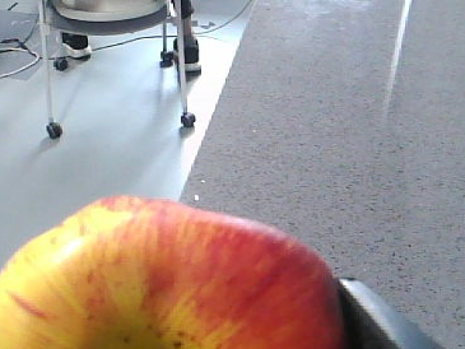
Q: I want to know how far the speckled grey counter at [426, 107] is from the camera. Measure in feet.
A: 3.1
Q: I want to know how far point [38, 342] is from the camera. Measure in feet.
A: 0.3
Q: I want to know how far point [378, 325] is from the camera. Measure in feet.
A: 0.3
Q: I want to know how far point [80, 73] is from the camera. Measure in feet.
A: 8.9
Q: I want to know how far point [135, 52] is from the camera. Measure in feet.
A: 9.5
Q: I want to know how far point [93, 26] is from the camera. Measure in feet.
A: 7.0
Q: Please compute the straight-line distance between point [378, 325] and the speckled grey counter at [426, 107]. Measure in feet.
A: 2.9
